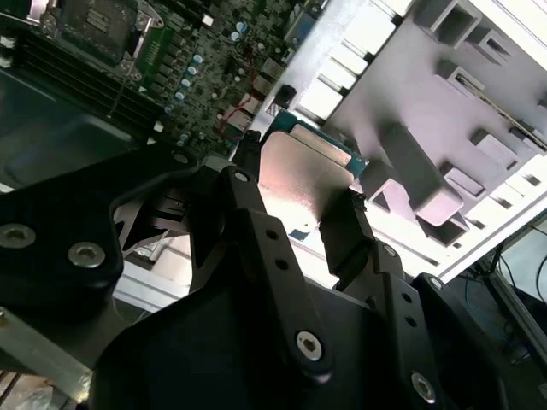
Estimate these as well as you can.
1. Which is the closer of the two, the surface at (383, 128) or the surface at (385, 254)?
The surface at (385, 254).
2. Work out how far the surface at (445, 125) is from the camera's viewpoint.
~36.1 cm.
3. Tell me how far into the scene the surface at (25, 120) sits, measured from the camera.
~29.8 cm.
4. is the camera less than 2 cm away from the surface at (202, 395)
No.
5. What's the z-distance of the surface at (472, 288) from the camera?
~166.1 cm.
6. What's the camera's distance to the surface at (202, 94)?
~33.7 cm.
